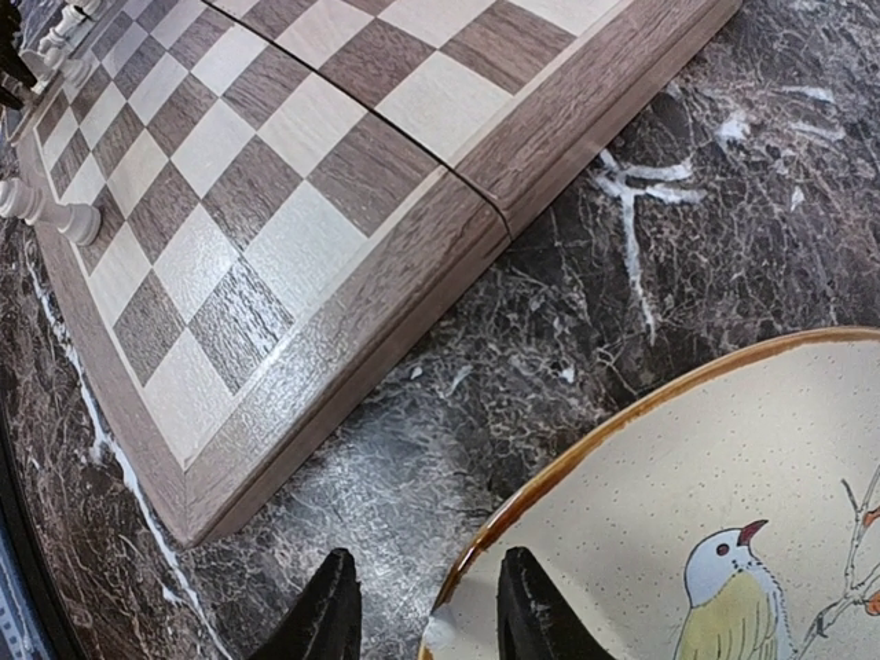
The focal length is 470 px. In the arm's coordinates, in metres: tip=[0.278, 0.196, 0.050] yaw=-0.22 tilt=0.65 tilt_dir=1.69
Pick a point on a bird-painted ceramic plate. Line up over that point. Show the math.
Bird-painted ceramic plate: at (704, 528)
Going straight down, the gripper lands at: (462, 527)
Error right in the image ≈ 0.067 m
Error up in the image ≈ 0.001 m
Image right, in the arm's axes = (cos(yaw), sin(yaw)) = (cos(-0.22), sin(-0.22)) = (0.976, -0.218)
Image up, in the arm's axes = (-sin(yaw), cos(yaw)) = (0.218, 0.976)
Move = error right * image right + error up * image up = 0.067 * (0.976, -0.218) + 0.001 * (0.218, 0.976) = (0.066, -0.014) m
Target = tip + move = (0.278, 0.196) + (0.066, -0.014) = (0.344, 0.182) m
Length of the move = sqrt(0.066^2 + (-0.014)^2) = 0.067 m
Already lined up (within 0.02 m)? 0.067 >= 0.02, so no
